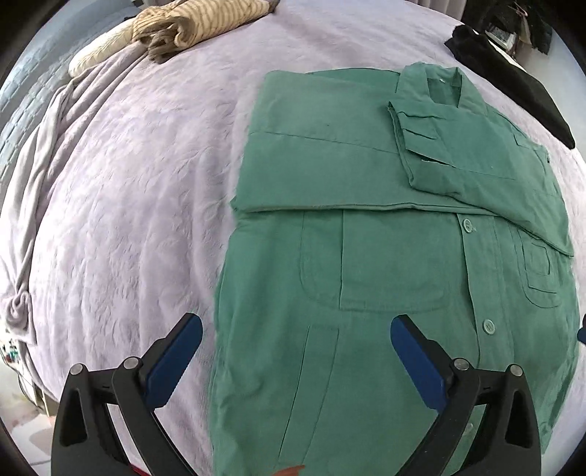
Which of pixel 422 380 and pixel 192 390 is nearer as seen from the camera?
pixel 422 380

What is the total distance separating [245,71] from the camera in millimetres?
274

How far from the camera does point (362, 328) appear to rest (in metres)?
0.161

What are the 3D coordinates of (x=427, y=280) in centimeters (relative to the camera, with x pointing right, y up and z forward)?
(11.4, -2.6, 16.6)

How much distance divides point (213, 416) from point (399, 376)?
0.157 meters

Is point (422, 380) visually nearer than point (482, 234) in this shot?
Yes

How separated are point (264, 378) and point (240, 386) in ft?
0.073

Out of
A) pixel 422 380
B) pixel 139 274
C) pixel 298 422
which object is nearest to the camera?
pixel 422 380

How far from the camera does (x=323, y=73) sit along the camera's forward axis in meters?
0.252

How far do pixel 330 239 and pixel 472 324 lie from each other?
15.2 cm

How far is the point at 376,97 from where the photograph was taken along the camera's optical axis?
9.15 inches

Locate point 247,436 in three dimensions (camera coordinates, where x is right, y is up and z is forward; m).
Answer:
(-0.037, -0.156, 0.140)

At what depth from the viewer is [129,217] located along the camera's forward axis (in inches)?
9.02

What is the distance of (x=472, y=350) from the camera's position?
13.4 centimetres

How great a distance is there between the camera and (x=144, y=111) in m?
0.284

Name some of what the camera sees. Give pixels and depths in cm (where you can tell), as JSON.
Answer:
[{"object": "bunched lilac sheet", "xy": [33, 182]}, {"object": "black garment", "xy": [513, 80]}, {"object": "folded tan striped garment", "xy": [190, 26]}, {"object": "lilac bedspread", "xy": [128, 182], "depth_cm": 24.6}, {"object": "large green button-up shirt", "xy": [385, 256], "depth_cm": 17.6}, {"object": "collar", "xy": [443, 84], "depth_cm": 22.4}]

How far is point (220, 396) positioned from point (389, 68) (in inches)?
18.89

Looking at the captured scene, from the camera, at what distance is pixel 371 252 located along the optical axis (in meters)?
0.179
